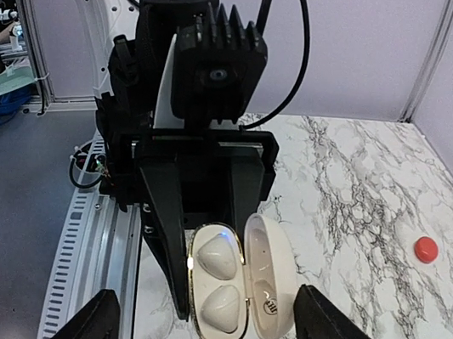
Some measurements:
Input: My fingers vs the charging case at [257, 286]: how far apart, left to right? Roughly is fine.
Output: right by 2 centimeters
